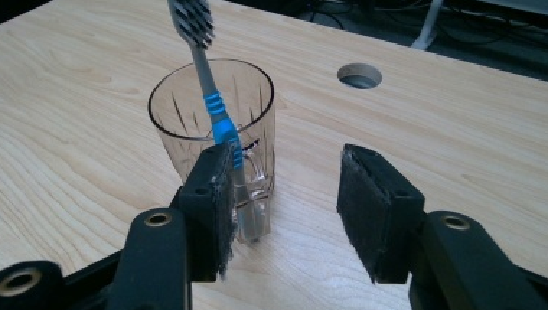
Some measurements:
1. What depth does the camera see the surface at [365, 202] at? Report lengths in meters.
0.086m.
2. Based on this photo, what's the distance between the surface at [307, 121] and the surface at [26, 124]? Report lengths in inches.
12.1in.
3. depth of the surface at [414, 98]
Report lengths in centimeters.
33.5cm.
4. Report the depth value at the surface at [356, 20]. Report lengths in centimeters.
176.1cm.
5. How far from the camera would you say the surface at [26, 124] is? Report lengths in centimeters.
33.3cm.
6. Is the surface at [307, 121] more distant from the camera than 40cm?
No.
